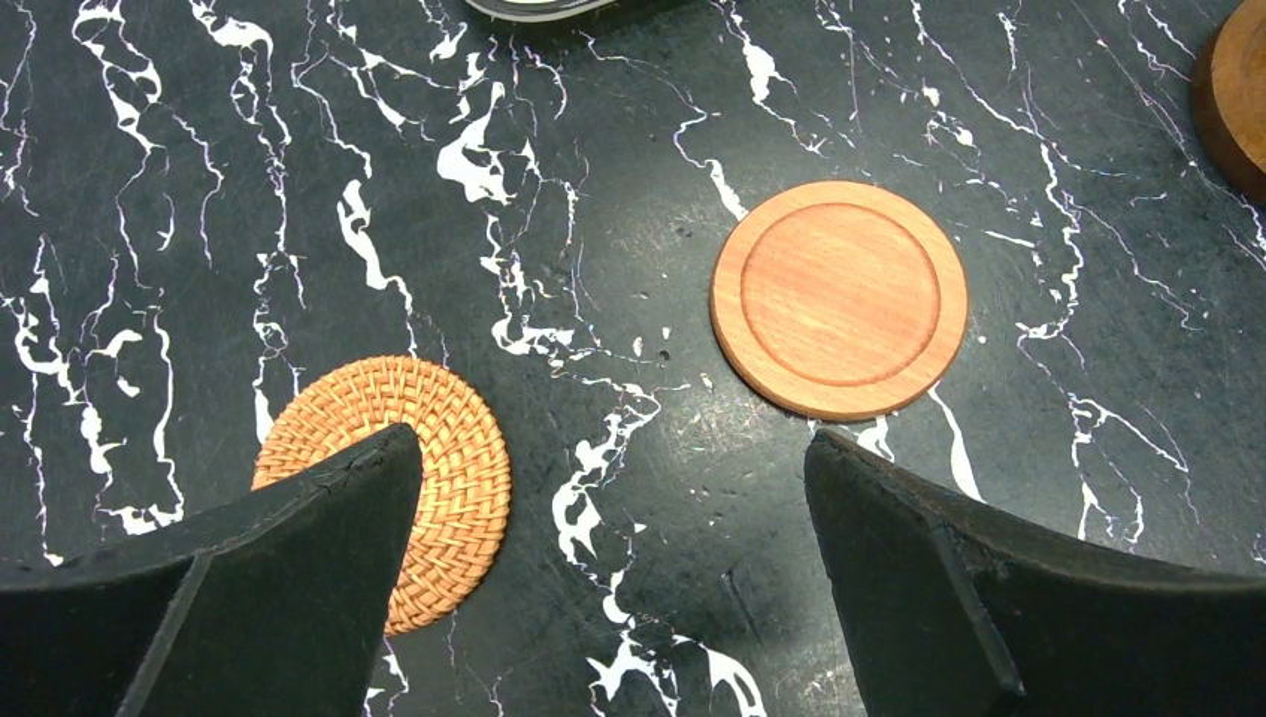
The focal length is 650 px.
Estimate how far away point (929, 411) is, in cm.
22.3
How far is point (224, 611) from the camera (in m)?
0.076
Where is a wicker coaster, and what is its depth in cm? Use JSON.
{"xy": [388, 389], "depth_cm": 23.8}
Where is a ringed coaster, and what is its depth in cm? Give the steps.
Pixel: (836, 277)
Edge pixels: (719, 260), (960, 340)
Apparent size = sqrt((960 - 719)**2 + (340 - 260)**2) = 254 px
Physical size ~ 8.8 cm
Distance = focal length * physical size / apparent size = 650 * 8.8 / 254 = 22.5 cm
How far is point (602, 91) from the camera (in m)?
0.269
